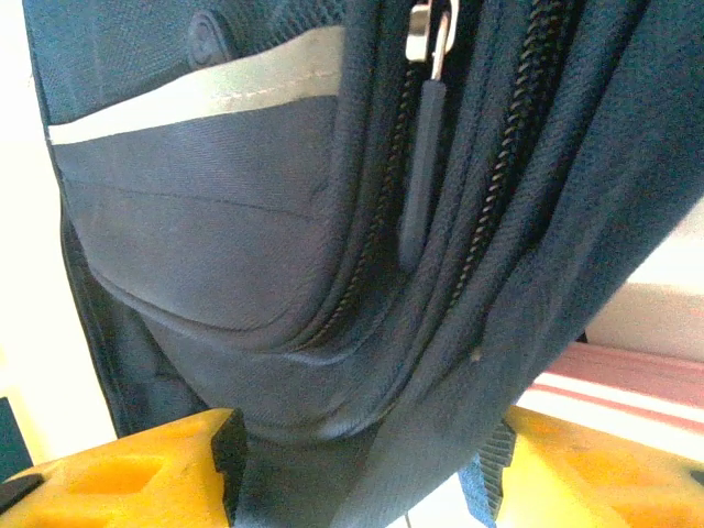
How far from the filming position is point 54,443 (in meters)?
0.48

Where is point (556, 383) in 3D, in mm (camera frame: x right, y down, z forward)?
(52, 29, 110)

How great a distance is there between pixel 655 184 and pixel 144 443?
9.0 centimetres

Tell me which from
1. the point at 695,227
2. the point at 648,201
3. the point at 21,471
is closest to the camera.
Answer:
the point at 648,201

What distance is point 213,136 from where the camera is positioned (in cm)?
10.7

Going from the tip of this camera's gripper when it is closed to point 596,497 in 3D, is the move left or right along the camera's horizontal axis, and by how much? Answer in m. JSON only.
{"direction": "right", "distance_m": 0.030}

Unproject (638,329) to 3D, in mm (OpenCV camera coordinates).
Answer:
(77, 16, 115)

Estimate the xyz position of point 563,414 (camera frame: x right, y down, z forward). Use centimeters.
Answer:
(5.3, 3.7, 10.9)

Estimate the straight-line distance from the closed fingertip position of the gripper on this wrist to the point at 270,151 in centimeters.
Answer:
6.4

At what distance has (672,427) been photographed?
3.81 inches

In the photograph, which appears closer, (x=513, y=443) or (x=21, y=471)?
(x=513, y=443)

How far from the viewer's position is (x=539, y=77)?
2.62 inches

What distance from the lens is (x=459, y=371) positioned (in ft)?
0.26

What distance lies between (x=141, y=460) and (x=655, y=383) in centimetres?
11.2

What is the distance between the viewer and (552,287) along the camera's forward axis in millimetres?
68

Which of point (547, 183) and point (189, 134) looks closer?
point (547, 183)

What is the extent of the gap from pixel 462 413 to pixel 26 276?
21.74 inches

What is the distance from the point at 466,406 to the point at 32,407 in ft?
1.82

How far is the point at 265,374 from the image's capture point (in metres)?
0.12

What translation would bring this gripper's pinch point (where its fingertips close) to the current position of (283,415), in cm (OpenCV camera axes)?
(-2.1, 0.6, 2.7)

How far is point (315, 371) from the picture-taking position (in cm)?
11.2

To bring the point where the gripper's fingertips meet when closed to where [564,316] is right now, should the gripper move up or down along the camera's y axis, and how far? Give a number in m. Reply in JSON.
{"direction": "up", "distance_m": 0.027}

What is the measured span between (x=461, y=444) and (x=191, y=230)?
0.09 meters

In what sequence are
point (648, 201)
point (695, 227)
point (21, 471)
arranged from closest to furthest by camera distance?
1. point (648, 201)
2. point (695, 227)
3. point (21, 471)

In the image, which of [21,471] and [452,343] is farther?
[21,471]

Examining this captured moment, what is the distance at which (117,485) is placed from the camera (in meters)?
0.07
